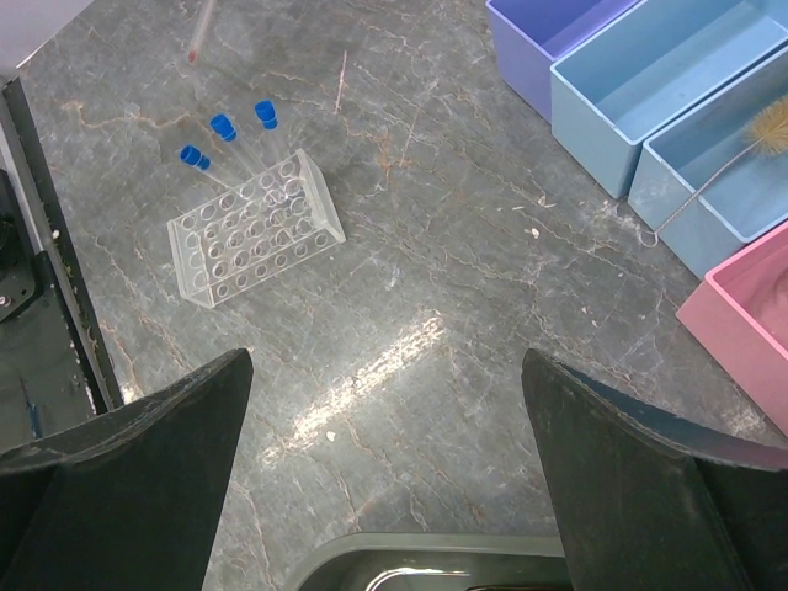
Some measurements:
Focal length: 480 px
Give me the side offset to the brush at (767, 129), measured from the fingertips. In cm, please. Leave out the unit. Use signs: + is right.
21.1

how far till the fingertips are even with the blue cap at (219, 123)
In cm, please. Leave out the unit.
23.2

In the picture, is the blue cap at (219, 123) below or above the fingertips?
above

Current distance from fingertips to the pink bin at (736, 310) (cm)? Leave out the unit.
18.0

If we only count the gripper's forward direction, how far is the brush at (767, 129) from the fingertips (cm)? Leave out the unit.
15.9

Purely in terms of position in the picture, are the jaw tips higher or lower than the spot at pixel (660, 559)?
higher

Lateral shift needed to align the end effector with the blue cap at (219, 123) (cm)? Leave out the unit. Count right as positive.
-11.8

